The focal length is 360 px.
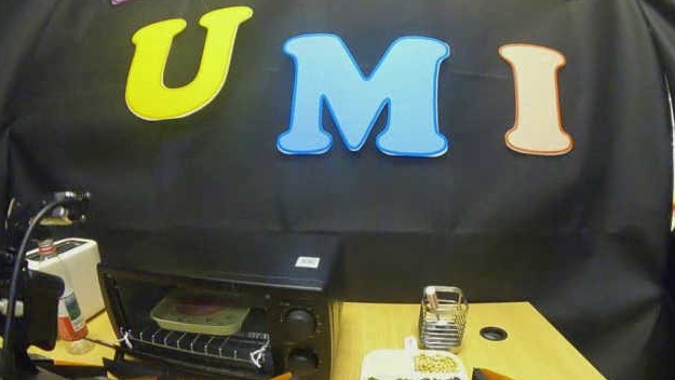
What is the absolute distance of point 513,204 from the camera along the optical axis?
2.153 feet

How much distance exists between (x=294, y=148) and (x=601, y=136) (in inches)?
27.47

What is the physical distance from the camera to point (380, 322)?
0.613m

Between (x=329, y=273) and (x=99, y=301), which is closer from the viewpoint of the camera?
(x=329, y=273)

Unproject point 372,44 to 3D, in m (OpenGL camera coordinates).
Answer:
(0.063, 0.354, -0.677)

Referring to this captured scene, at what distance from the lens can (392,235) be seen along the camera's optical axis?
68.7cm

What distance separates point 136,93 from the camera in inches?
28.41

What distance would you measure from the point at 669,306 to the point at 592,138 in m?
0.545

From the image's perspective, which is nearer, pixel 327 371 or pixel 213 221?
pixel 327 371

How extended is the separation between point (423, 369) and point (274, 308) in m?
0.248

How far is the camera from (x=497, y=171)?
0.658m

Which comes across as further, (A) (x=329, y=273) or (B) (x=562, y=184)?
(B) (x=562, y=184)

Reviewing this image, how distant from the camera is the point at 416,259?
26.94 inches

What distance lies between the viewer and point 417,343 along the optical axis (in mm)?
518

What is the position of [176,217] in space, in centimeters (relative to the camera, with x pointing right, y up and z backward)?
(-37.5, -6.0, -74.0)

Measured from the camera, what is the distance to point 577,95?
0.635 metres

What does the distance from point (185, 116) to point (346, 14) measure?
432 millimetres

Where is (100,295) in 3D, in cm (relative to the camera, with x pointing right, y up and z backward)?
(-51.4, -22.5, -57.6)

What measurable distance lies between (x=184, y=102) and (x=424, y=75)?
1.722ft

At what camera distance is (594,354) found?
589 mm

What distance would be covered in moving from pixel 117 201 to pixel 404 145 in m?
0.706
